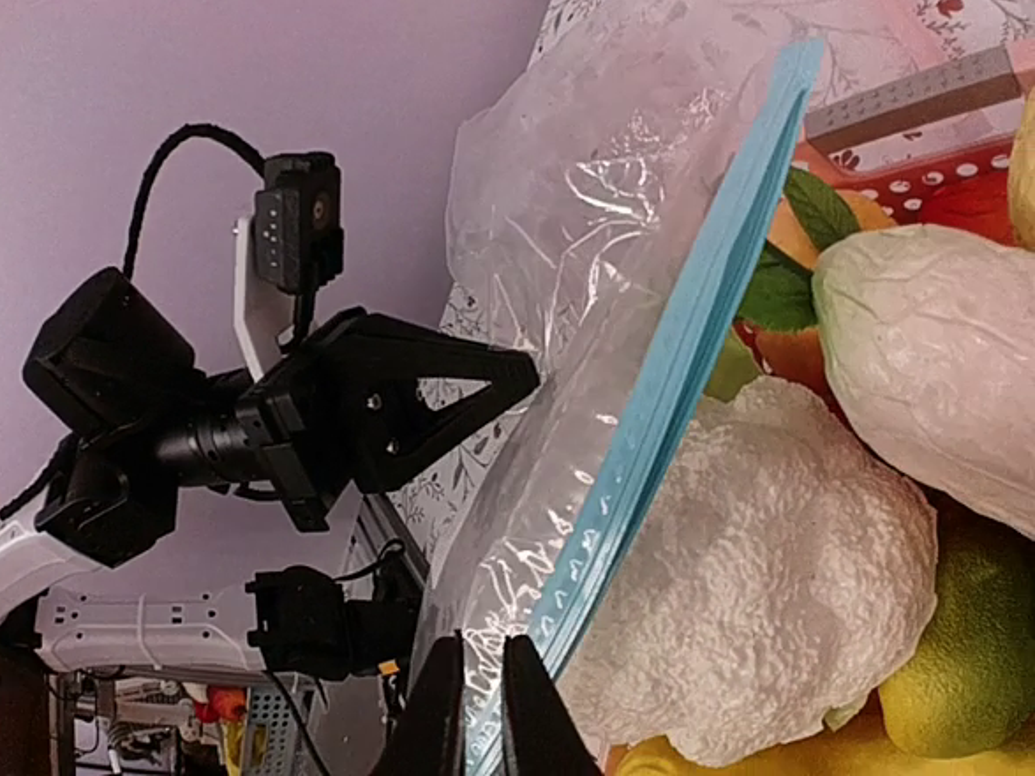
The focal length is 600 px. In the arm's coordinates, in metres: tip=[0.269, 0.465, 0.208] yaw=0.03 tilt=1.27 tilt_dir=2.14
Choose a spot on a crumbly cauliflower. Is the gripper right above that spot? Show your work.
Crumbly cauliflower: pixel (771, 591)
Spot straight below the gripper: (705, 639)
Offset right in the picture ≈ 0.015 m
Offset up in the picture ≈ 0.009 m
Picture right, in the arm's axes = (cos(yaw), sin(yaw)) = (cos(0.03), sin(0.03)) = (1.000, 0.030)
Picture up, in the arm's axes = (-sin(yaw), cos(yaw)) = (-0.030, 1.000)
Move = offset right × picture right + offset up × picture up = 0.015 × (1.000, 0.030) + 0.009 × (-0.030, 1.000) = (0.015, 0.009) m
New position = tip + move = (0.269, 0.465) + (0.015, 0.009) = (0.284, 0.474) m
Distance to move = √(0.015² + 0.009²) = 0.017 m
Lined up (within 0.02 m)? 0.017 < 0.02, so yes
